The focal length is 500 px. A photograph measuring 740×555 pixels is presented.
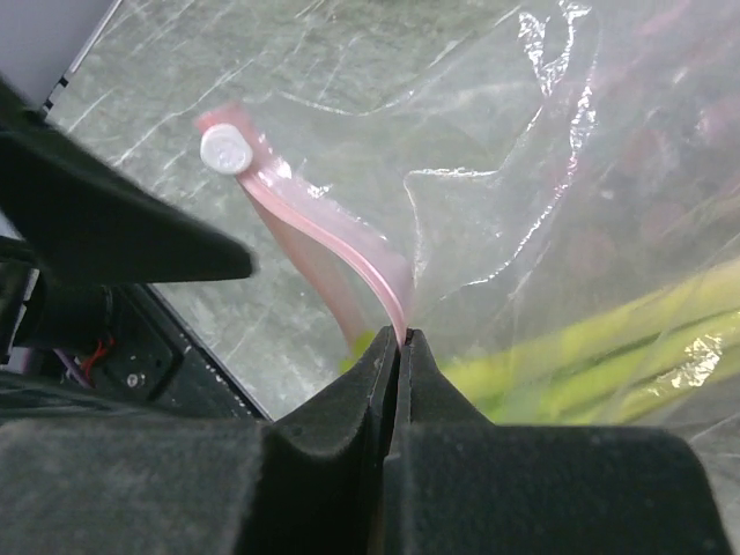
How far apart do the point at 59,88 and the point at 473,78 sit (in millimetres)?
481

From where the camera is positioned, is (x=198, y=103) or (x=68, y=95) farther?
(x=68, y=95)

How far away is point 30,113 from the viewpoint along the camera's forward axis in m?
0.168

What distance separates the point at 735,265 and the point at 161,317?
0.403m

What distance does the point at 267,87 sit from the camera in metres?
0.425

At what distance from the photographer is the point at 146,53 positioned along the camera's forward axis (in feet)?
1.646

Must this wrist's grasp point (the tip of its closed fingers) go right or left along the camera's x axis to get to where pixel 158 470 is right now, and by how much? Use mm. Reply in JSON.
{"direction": "left", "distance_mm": 23}

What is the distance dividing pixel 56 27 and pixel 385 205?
0.459m

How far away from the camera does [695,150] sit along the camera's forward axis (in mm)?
273

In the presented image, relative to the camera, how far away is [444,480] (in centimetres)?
3.1

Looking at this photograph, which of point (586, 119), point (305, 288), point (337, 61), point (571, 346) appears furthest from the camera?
point (337, 61)

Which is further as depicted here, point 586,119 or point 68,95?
point 68,95

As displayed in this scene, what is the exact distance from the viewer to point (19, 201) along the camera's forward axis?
175 millimetres

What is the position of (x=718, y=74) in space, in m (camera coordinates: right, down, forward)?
(0.206, -0.120, 0.274)

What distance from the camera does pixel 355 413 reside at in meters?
0.084

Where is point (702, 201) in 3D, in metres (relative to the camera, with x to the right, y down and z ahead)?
(0.190, -0.043, 0.267)

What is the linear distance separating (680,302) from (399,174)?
0.198 meters

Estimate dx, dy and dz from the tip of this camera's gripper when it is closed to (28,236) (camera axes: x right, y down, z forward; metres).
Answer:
(-0.128, -0.032, 0.036)

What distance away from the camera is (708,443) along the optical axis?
0.245m

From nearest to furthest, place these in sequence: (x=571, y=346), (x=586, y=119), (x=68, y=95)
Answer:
1. (x=571, y=346)
2. (x=586, y=119)
3. (x=68, y=95)

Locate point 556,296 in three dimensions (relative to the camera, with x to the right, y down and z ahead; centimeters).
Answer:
(11.3, 1.2, 29.3)

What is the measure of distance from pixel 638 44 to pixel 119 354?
1.462 feet

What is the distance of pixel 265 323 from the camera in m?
0.382

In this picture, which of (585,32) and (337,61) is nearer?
(585,32)

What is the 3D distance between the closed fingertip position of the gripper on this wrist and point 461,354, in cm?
17.1

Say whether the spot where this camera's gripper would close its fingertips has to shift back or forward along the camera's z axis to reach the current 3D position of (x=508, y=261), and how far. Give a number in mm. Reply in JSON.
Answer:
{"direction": "forward", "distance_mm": 160}

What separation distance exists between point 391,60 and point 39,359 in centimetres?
37.6
